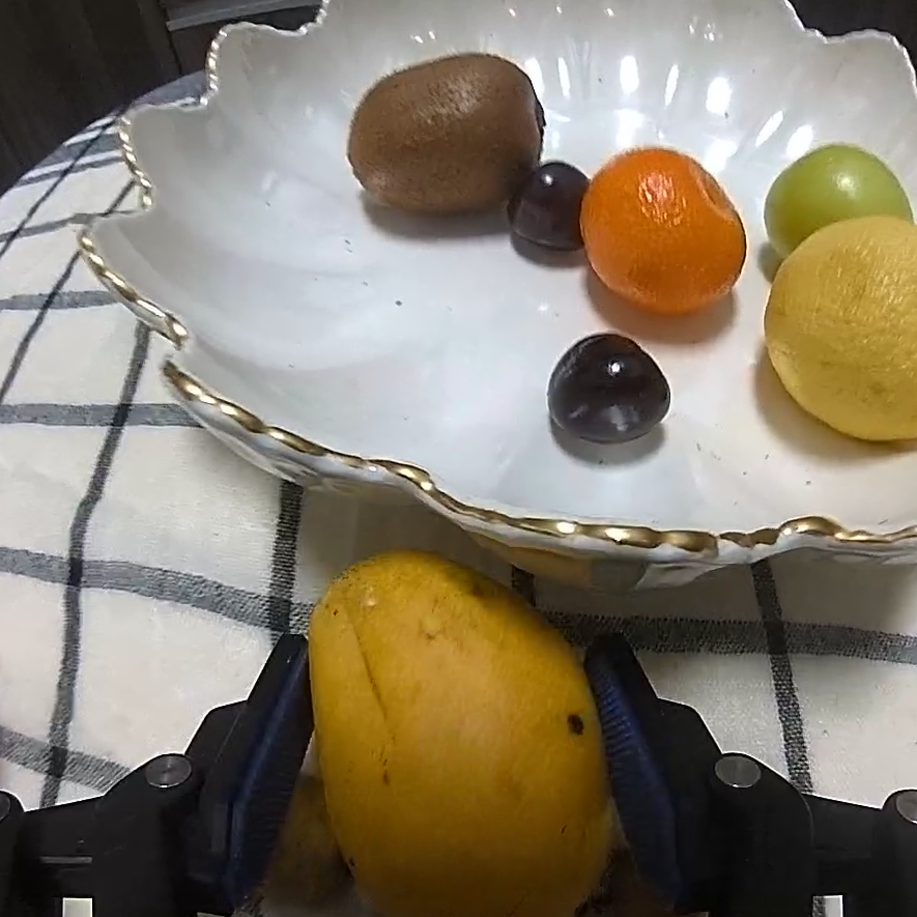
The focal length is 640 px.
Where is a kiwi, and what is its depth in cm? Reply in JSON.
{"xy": [449, 135], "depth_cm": 16.6}
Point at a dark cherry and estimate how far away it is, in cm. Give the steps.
Position in the image: (609, 392)
Edges: (566, 353), (646, 433)
Apparent size = sqrt((646 - 566)^2 + (433 - 353)^2) = 113 px
True size: about 2.5 cm
Depth = focal length * true size / apparent size = 640 * 2.5 / 113 = 14.2 cm
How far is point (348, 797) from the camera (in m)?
0.090
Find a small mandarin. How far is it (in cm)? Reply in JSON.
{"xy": [661, 228], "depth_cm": 14.4}
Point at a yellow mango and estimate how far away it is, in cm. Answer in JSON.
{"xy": [454, 710], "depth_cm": 9.1}
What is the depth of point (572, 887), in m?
0.082
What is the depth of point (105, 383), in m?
0.184
